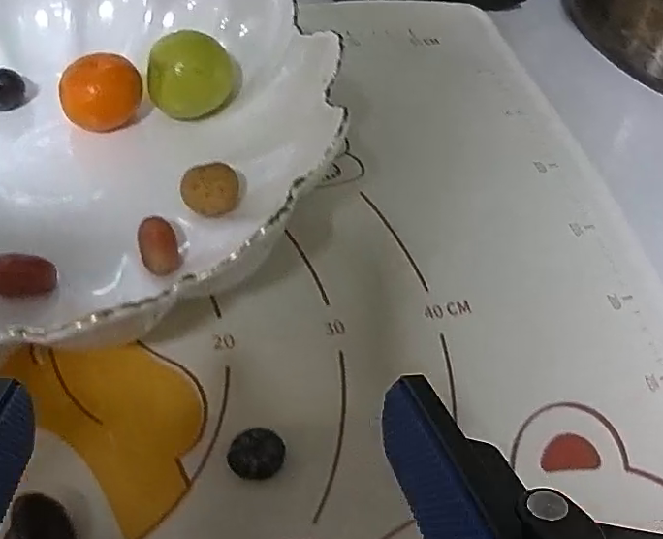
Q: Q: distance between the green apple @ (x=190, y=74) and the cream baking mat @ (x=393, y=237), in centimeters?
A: 13.3
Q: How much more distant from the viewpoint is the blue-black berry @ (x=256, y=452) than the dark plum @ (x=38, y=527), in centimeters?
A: 3.9
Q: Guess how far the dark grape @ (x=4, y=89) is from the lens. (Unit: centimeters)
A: 29.3
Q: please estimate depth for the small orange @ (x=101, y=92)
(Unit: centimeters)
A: 28.3
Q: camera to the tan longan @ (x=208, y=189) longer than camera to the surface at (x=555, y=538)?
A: yes
